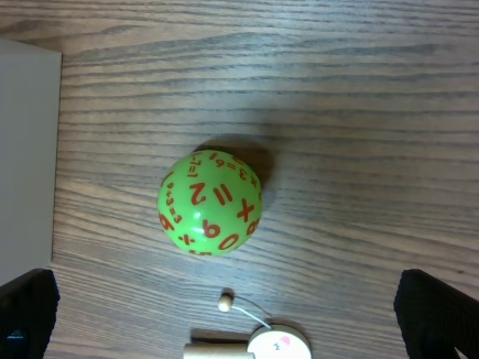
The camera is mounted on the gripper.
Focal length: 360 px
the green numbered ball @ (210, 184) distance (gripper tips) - 0.11 m
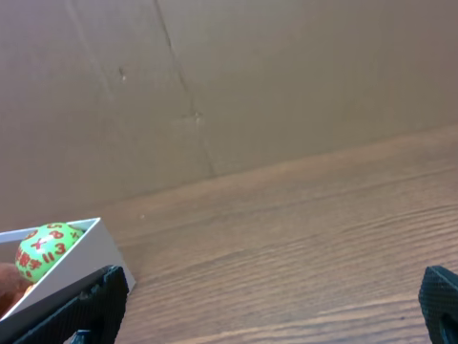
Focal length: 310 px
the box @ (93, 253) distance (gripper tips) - 0.31 m
